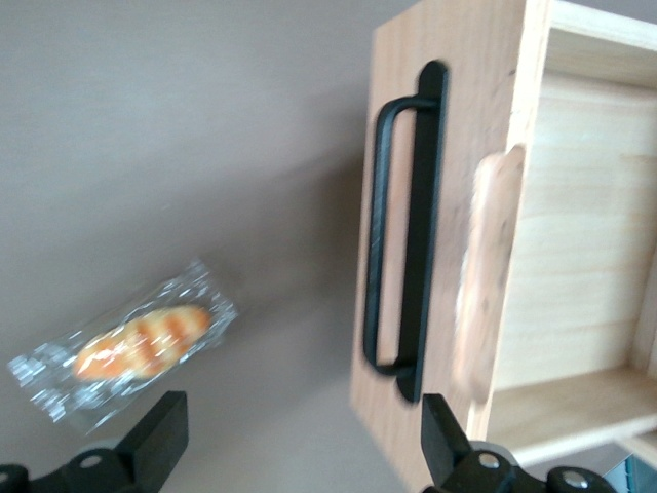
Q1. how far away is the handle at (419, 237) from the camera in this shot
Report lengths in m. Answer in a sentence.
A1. It's 0.231 metres away.

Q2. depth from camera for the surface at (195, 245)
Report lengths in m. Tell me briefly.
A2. 0.400 metres.

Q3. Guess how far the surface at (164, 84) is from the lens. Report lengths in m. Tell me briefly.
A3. About 0.363 metres.

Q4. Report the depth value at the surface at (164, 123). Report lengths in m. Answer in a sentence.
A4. Its depth is about 0.369 metres.

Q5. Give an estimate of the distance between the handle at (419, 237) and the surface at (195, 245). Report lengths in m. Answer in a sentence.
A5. The distance is about 0.252 metres.

